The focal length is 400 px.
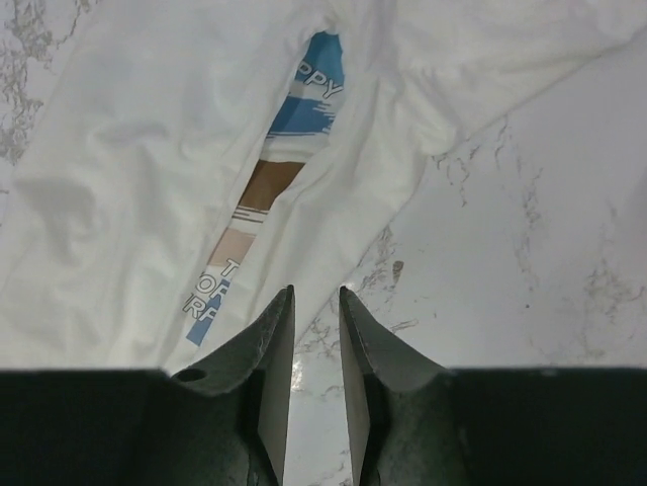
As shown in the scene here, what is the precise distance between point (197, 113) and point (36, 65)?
10.6 centimetres

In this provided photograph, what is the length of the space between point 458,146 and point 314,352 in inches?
6.64

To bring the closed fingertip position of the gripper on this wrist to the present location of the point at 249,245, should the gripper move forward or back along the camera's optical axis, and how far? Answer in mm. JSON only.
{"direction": "forward", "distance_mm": 115}

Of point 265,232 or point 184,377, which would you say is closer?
point 184,377

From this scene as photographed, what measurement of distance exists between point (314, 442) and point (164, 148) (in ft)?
0.75

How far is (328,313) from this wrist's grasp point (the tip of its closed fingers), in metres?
0.12

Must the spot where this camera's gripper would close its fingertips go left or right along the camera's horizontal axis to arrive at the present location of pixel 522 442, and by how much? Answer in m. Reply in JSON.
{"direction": "right", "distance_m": 0.017}

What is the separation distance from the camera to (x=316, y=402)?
0.28 metres

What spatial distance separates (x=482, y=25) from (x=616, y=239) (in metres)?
0.17

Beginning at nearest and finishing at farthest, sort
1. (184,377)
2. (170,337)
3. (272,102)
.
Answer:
(184,377), (272,102), (170,337)

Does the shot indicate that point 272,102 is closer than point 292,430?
Yes

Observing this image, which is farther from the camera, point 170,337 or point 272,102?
point 170,337

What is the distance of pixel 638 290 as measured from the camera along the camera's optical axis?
0.27 meters

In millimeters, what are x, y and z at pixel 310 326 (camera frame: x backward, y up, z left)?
(-272, -57, 7)

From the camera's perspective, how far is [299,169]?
258 mm

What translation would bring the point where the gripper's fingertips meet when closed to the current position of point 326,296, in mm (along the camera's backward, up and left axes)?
(-120, -15, -5)

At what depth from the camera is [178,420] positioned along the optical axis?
0.150ft

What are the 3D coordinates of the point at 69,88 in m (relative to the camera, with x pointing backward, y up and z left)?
(-0.251, 0.100, 0.162)

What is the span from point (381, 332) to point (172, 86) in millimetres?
224

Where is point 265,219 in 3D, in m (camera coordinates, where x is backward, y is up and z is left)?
(-0.261, 0.016, 0.037)

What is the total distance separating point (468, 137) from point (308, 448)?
242 millimetres

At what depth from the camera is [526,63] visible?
25.1cm

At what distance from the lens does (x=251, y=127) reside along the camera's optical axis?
0.25m

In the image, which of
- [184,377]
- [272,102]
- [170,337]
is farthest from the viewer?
[170,337]

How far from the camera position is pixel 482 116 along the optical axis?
10.04 inches

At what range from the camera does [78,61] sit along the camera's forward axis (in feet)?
0.82

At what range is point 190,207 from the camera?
0.26 m
